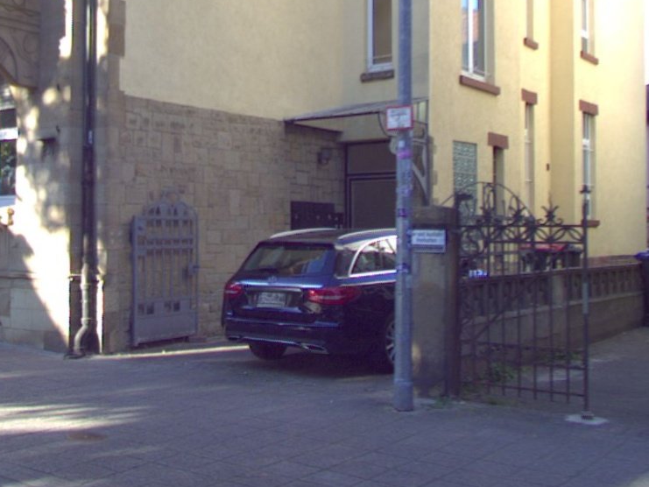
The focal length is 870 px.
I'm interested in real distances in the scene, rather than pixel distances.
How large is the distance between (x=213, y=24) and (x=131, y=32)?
1606 mm

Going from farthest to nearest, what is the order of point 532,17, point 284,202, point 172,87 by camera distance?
1. point 532,17
2. point 284,202
3. point 172,87

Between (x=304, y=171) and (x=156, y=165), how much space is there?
365 centimetres

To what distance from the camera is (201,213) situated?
11.4 m

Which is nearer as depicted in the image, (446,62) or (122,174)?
(122,174)

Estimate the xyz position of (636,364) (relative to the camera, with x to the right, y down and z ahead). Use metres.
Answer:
(3.34, 1.27, 10.37)

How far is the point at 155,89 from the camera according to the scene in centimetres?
1066

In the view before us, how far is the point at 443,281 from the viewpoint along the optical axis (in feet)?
25.6

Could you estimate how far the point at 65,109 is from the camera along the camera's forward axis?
9.92 metres

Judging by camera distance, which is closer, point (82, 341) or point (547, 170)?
point (82, 341)

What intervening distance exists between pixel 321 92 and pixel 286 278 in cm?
573

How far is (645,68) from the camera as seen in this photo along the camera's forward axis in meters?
24.8

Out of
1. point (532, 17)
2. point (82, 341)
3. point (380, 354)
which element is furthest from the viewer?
point (532, 17)

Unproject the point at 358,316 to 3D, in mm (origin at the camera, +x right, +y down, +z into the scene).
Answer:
(302, 674, 8581)

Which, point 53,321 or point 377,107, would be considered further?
point 377,107

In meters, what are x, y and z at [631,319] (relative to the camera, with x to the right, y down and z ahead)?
(4.19, 1.01, 13.13)

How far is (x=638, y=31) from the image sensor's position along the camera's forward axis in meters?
24.2

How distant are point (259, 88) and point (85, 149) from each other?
10.9ft

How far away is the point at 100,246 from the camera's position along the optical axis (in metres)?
10.0

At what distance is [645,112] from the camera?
24.7 meters

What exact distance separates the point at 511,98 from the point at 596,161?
5.26 meters

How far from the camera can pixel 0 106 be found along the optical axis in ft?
36.0

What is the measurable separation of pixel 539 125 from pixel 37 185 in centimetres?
1226
